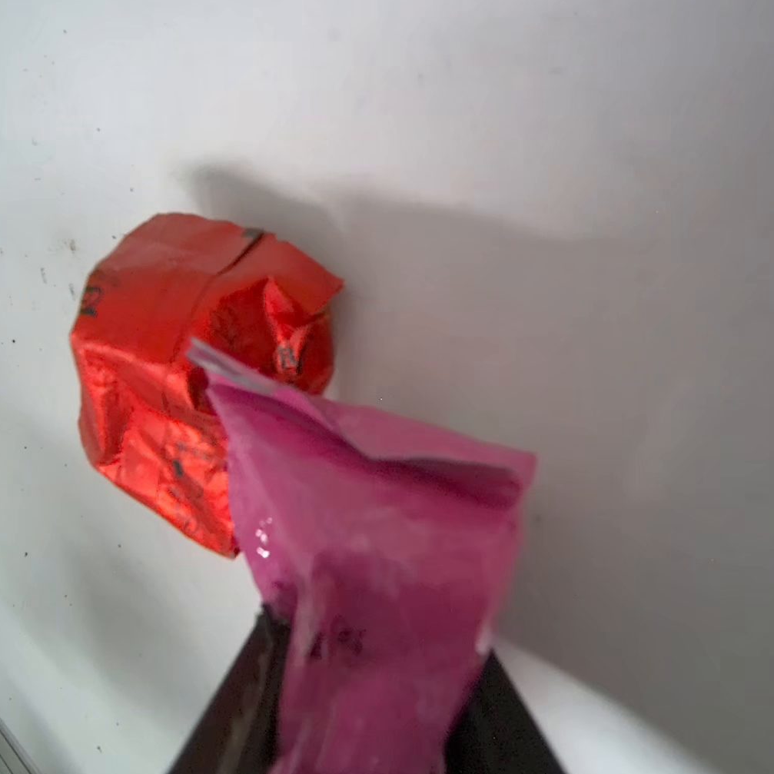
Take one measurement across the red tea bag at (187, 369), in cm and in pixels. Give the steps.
Physical size ≈ 6.1 cm
Edges: (122, 490), (262, 230)
Size in the image = √((262 − 122)² + (490 − 230)²) = 295 px
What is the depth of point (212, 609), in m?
0.15
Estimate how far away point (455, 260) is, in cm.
8.7
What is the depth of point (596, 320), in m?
0.08
